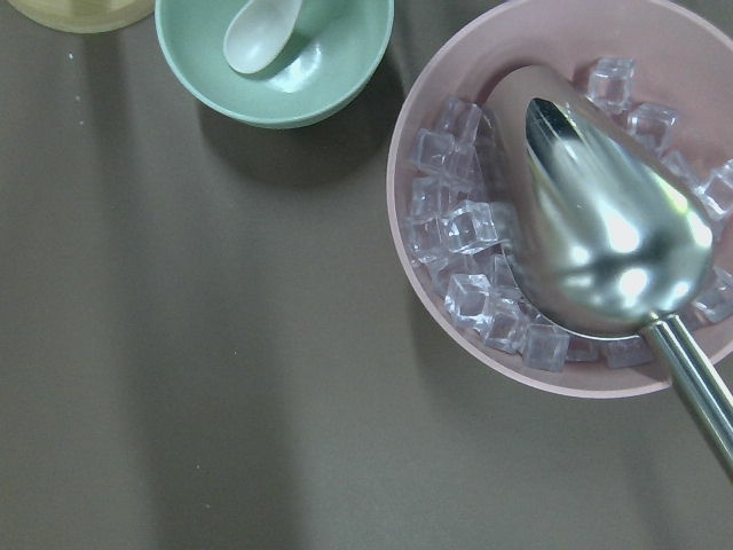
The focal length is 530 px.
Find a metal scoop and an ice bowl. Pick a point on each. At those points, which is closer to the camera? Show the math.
Metal scoop: pixel (609, 249), depth: about 24.8 cm
Ice bowl: pixel (683, 56), depth: about 27.7 cm
Comparison: 24.8 < 27.7
Answer: metal scoop
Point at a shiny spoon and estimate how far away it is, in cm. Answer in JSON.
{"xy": [258, 33], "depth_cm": 34.2}
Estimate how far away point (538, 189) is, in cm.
27.1
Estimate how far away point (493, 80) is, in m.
0.297
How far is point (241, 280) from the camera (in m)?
0.346
